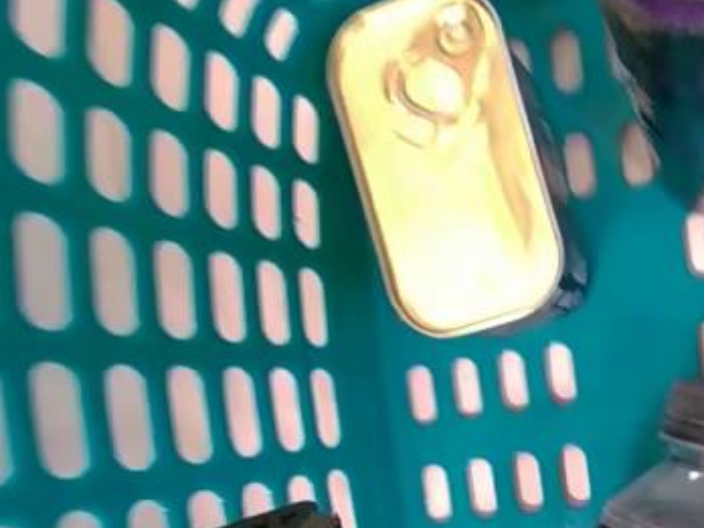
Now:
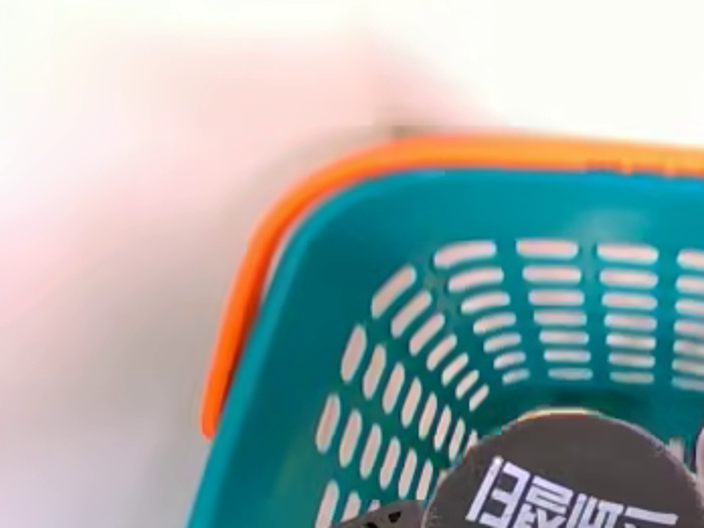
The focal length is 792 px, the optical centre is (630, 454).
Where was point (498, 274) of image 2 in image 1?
out of view
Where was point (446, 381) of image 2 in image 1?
[186, 0]
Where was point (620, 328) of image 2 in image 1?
out of view
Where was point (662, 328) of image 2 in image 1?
out of view
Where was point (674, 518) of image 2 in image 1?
moved
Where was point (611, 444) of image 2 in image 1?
moved
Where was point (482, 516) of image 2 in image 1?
moved
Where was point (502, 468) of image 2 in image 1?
moved
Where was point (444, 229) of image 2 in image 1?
out of view
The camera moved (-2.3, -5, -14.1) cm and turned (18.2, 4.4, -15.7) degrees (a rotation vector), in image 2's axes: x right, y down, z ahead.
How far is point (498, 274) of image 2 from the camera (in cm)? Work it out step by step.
Same point in image 1: out of view, so can't triangulate
Depth ≈ 34.7 cm
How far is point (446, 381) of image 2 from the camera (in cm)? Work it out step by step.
Same point in image 1: (186, 0)
Lens distortion: small
Corrected for the turn = (186, 0) rotated by (-18.2, -4.4, 15.7) degrees = (267, 182)
Shift in y = 182 - 381 = -199 px
Pixels from centre = 182 - 454 = -272 px
Depth = (focal length × move down - pixels from centre × move ahead) / shift = (792 × (-5) - (-272) × (-14.1)) / (-199) = (-3960 - 3835.2) / (-199) = -7795.2 / (-199) = 39.2 cm
